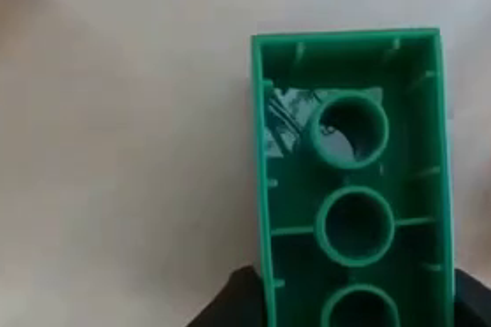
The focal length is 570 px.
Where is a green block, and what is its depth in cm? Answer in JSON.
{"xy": [349, 88], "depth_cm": 10.1}
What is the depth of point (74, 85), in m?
0.110
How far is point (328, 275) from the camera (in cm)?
9.5
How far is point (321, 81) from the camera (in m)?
0.101
